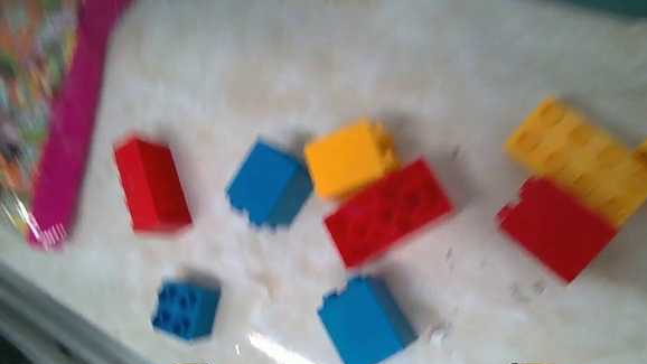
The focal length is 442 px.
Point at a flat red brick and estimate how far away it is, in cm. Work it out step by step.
Position in the image: (388, 212)
Endpoints: (335, 244), (438, 181)
Apparent size = sqrt((438 - 335)^2 + (244 - 181)^2) = 121 px
True size ≈ 6.3 cm
Depth = focal length * true size / apparent size = 442 * 6.3 / 121 = 23.0 cm
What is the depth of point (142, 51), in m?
0.328
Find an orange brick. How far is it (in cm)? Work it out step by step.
Position in the image: (349, 155)
Endpoints: (311, 176), (393, 140)
Apparent size = sqrt((393 - 311)^2 + (176 - 140)^2) = 90 px
True size ≈ 4.8 cm
Depth = focal length * true size / apparent size = 442 * 4.8 / 90 = 23.6 cm
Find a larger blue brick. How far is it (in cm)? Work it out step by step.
Position in the image: (366, 324)
Endpoints: (344, 288), (385, 358)
Apparent size = sqrt((385 - 344)^2 + (358 - 288)^2) = 81 px
True size ≈ 3.9 cm
Depth = focal length * true size / apparent size = 442 * 3.9 / 81 = 21.3 cm
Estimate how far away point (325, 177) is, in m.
0.230
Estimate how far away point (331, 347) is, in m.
0.253
